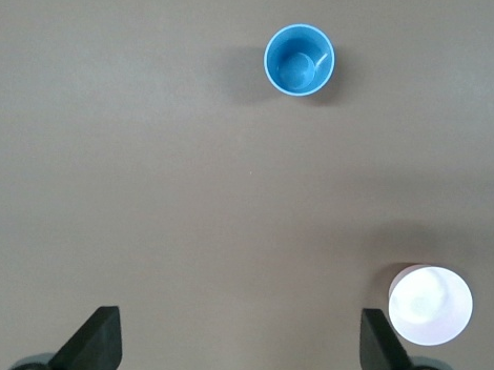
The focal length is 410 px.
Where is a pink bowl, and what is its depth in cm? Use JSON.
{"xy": [431, 306], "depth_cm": 61.4}
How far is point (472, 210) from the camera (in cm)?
59.9
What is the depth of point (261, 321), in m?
0.63
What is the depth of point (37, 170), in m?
0.62
